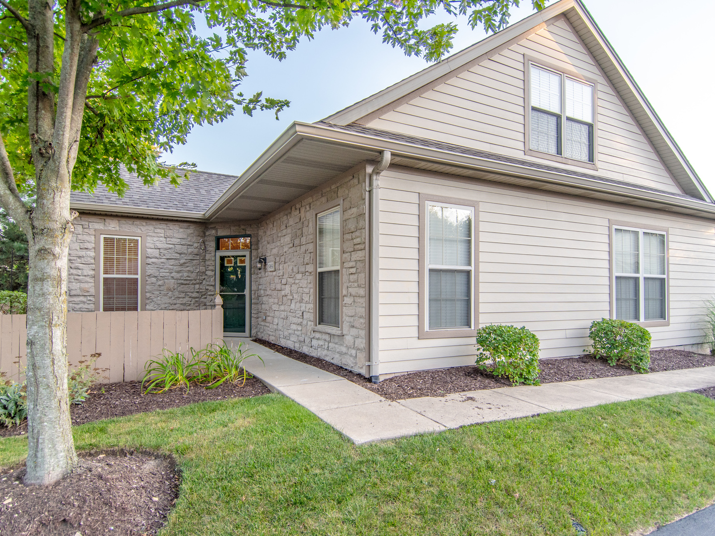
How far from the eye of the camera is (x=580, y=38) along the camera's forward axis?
24.7 ft

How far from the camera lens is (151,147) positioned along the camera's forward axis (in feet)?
17.0

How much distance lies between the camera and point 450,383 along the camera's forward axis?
5061 millimetres

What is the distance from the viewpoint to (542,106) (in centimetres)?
694

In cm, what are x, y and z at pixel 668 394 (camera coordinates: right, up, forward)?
(353, -144, 480)

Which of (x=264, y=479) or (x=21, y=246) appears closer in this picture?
(x=264, y=479)

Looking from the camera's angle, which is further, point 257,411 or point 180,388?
point 180,388

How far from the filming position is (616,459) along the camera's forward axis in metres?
3.14

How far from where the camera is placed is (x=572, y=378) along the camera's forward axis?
222 inches

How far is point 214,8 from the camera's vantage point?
329cm

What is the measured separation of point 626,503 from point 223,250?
8716 mm

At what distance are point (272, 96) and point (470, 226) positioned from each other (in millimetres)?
3172

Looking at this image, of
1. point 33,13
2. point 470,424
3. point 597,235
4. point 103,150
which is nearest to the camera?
point 33,13

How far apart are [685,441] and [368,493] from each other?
2.91m

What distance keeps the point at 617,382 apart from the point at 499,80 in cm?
465

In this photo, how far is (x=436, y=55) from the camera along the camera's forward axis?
460cm

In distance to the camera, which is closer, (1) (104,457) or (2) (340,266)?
(1) (104,457)

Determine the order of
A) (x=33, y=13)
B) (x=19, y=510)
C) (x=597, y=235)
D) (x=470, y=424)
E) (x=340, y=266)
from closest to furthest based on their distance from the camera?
(x=19, y=510)
(x=33, y=13)
(x=470, y=424)
(x=340, y=266)
(x=597, y=235)

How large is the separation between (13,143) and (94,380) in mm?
2647

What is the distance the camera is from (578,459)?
3067 mm

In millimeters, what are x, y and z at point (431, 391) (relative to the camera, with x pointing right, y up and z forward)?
(830, -1388, 4775)

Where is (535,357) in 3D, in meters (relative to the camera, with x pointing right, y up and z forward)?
(2.25, -1.13, 5.37)

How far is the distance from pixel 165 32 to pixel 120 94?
62 centimetres
